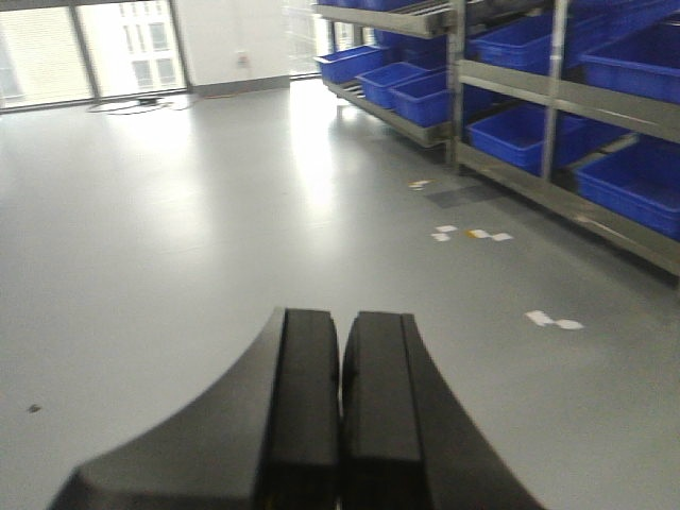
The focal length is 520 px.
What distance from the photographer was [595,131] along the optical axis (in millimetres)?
2056

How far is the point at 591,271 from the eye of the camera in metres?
1.761

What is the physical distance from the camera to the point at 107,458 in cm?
8.1

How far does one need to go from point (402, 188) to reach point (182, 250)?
3.328ft

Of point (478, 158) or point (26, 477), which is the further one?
point (478, 158)

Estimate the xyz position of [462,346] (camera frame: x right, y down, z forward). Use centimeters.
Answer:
(38.7, 33.7, 152.4)

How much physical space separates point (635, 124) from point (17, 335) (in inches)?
78.97

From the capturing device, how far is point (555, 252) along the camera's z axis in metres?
1.870

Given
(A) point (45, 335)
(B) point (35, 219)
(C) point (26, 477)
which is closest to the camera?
(C) point (26, 477)

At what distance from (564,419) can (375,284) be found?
0.737 meters

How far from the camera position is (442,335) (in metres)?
1.577

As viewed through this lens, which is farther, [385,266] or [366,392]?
[385,266]

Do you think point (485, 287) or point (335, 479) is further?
point (485, 287)

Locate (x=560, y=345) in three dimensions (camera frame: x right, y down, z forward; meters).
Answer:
(0.654, 0.326, 1.495)

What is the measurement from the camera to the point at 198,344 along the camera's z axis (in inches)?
63.50

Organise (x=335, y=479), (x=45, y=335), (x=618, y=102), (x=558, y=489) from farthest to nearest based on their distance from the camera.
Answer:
(x=45, y=335) → (x=618, y=102) → (x=558, y=489) → (x=335, y=479)

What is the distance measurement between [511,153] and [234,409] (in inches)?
82.87

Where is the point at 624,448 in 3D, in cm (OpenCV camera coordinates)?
(66.3, 49.1, 118.8)

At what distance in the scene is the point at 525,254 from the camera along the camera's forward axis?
1883 millimetres

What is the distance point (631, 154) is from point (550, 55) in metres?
0.450

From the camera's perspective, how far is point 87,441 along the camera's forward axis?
129.9 centimetres

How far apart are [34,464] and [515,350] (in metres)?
1.273

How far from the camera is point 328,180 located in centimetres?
260.0
